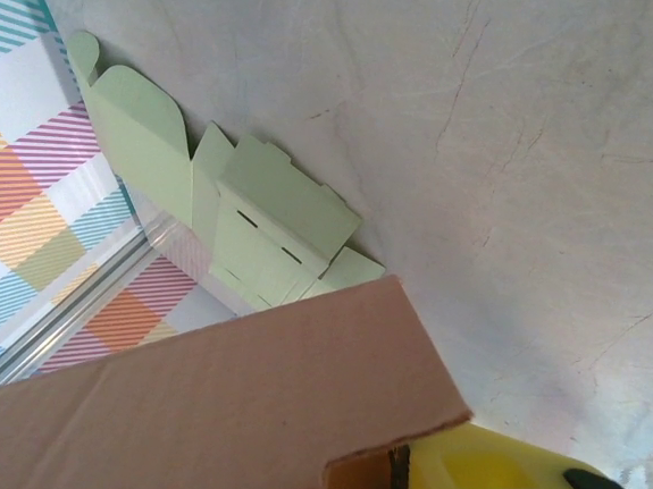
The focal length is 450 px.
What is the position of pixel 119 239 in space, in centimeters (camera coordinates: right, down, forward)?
(-34.4, -0.7, 73.8)

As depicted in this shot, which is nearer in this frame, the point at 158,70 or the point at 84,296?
the point at 158,70

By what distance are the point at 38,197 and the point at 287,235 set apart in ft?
1.267

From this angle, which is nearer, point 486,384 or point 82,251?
point 486,384

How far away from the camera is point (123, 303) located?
0.754 meters

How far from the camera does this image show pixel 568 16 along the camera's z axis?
0.141 metres

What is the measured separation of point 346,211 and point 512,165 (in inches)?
4.78

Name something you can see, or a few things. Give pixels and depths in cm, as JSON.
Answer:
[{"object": "pale green flat paper carton", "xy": [268, 215], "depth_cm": 30.8}]

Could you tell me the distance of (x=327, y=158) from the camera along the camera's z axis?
0.891ft

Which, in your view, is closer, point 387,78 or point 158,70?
point 387,78

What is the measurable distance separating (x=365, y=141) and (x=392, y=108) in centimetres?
3.1

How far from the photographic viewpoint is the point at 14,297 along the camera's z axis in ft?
1.991

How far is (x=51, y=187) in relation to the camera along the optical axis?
53.6cm

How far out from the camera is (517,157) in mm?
189

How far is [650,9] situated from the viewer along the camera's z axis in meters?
0.128

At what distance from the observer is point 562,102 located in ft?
0.529

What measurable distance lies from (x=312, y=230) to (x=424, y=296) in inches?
3.65

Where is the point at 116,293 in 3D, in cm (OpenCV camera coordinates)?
(-36.0, 8.4, 75.7)
